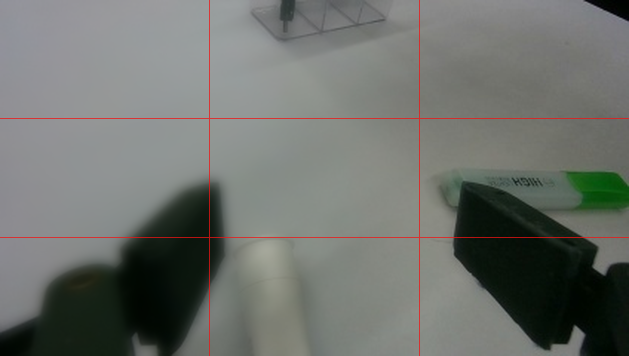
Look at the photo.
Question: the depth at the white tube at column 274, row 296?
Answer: 12.0 cm

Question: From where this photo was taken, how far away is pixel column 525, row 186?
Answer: 18.4 cm

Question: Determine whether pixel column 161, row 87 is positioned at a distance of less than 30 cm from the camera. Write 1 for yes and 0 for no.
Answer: 1

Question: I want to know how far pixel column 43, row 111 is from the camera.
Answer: 18.5 cm

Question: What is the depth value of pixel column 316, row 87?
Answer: 23.8 cm

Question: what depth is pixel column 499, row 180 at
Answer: 18.3 cm

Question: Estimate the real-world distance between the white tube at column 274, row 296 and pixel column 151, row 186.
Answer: 9.1 cm

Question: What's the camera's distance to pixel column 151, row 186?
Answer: 16.5 cm

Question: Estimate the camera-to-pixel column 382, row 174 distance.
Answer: 19.3 cm

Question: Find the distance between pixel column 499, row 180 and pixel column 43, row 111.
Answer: 26.7 cm

